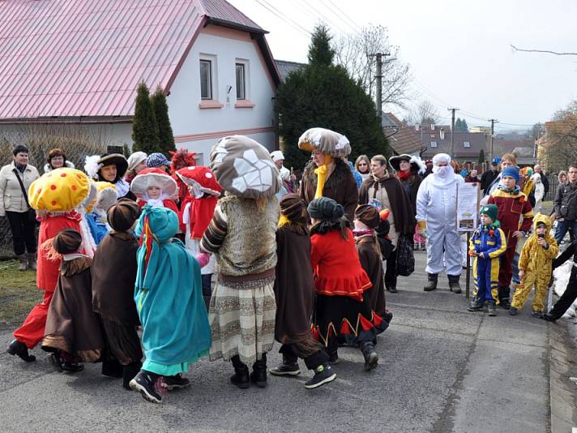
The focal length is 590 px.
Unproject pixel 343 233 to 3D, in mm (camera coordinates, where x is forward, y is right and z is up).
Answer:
(5056, 466, -141)

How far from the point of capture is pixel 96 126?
51.1 ft

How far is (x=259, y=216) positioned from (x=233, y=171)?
0.39 meters

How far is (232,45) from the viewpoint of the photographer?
1887cm

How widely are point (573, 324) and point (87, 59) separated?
48.8 feet

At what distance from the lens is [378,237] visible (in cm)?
652

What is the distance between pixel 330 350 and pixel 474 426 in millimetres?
1453

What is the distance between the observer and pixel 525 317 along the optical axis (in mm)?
7008

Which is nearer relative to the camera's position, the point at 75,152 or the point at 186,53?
the point at 75,152

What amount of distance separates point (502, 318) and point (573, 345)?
79cm

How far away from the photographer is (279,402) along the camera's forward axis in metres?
4.51

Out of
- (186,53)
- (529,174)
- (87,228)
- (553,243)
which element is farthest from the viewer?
(186,53)

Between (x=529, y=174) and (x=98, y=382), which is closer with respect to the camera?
(x=98, y=382)

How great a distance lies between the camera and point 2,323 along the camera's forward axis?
622 cm

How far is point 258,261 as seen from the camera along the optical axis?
14.7ft

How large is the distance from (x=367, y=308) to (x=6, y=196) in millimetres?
5862

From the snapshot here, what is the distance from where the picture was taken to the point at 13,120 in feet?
54.3

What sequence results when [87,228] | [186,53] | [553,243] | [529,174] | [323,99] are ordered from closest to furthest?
1. [87,228]
2. [553,243]
3. [529,174]
4. [186,53]
5. [323,99]

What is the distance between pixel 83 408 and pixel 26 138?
9432 millimetres

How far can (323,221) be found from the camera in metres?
5.00

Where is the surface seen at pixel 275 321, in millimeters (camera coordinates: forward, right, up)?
(4715, -100, -833)

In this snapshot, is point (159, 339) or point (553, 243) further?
point (553, 243)

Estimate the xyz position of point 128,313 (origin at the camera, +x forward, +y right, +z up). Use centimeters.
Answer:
(451, -121, -73)
